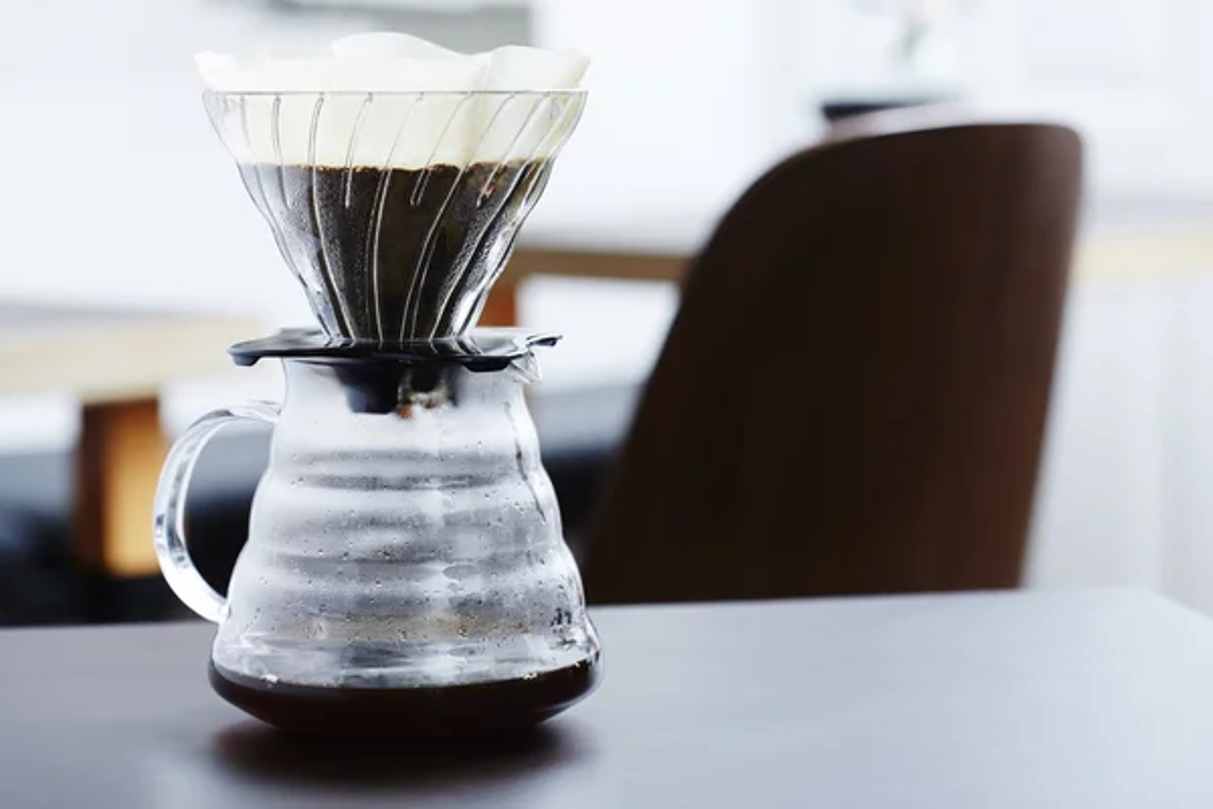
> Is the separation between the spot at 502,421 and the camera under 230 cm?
Yes
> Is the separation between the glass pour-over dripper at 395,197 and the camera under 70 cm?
No
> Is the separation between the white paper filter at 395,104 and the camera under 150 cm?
Yes
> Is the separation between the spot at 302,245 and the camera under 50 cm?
No
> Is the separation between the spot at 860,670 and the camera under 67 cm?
No
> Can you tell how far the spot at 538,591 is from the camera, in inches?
Approx. 41 in
